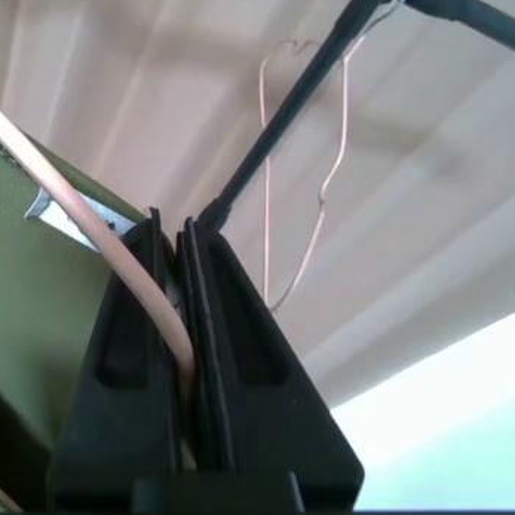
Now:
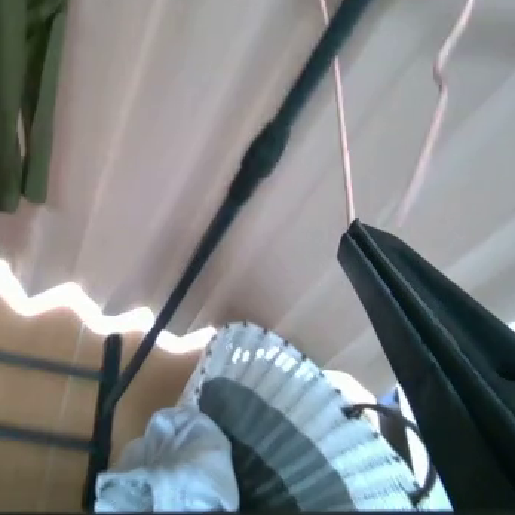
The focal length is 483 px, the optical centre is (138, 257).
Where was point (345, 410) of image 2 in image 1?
hidden
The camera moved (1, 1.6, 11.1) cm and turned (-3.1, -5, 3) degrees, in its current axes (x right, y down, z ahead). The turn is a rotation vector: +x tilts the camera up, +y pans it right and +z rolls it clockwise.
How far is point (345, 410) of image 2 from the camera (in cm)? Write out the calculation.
Same point in image 1: hidden, so can't triangulate
Depth by eye ≈ 71.8 cm
